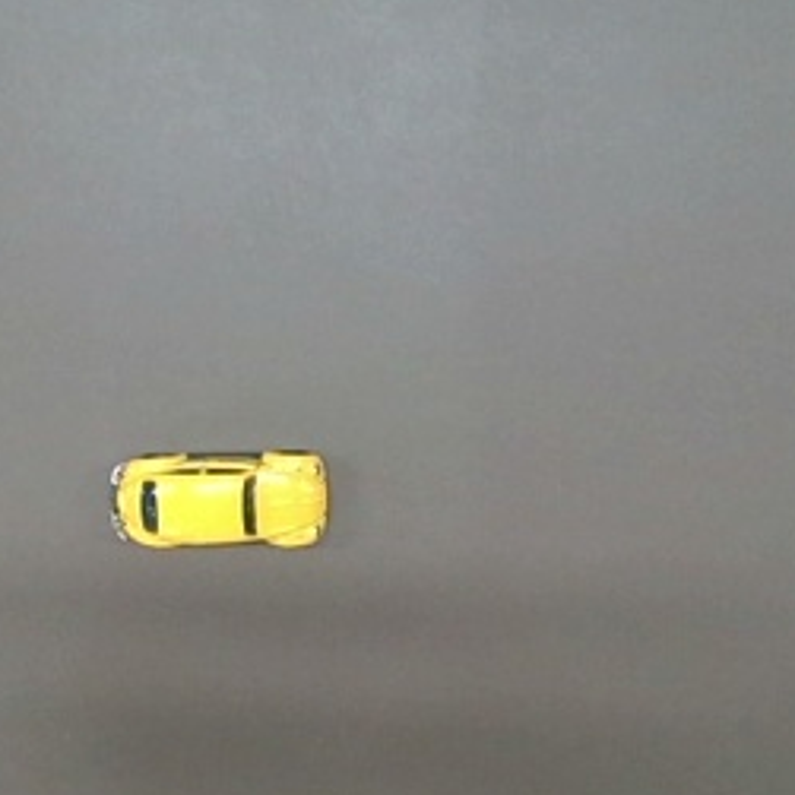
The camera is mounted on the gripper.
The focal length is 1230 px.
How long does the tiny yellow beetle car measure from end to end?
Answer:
About 10.8 centimeters
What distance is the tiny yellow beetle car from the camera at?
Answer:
About 60.2 centimeters
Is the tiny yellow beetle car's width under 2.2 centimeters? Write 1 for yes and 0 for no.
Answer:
0
